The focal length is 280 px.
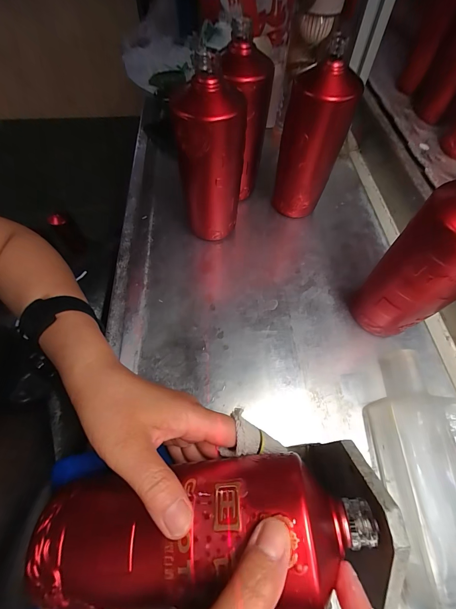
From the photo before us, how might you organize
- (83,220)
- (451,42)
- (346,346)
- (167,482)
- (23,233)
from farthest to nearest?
(83,220) → (451,42) → (346,346) → (23,233) → (167,482)

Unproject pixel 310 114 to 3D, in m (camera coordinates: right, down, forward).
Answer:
(0.099, -0.228, 0.333)

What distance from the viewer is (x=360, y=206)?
1.609 ft

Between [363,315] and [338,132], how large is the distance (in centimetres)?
23.7

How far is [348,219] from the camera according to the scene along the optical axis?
46.9cm

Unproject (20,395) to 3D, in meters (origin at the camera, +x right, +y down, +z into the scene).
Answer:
(-0.185, 0.081, 0.247)

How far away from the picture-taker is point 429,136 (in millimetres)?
567

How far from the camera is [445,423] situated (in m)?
0.266

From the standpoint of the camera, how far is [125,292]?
374 millimetres

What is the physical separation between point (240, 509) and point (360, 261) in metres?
0.384

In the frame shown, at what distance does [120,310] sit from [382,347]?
0.340m

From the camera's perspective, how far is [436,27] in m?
0.597

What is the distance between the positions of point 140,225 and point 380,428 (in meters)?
0.411

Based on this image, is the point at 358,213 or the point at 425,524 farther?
the point at 358,213

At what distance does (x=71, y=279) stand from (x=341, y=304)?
1.106 feet

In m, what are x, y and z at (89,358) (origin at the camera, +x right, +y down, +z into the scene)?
(-0.105, 0.041, 0.211)

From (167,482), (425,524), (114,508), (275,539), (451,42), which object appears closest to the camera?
(275,539)

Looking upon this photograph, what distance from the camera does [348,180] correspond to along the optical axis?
524mm

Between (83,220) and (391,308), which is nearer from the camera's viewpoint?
(391,308)

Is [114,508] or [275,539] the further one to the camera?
[114,508]

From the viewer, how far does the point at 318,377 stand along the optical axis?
33.6 centimetres

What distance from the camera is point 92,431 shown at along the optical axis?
17.4cm

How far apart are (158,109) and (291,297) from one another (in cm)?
53.3
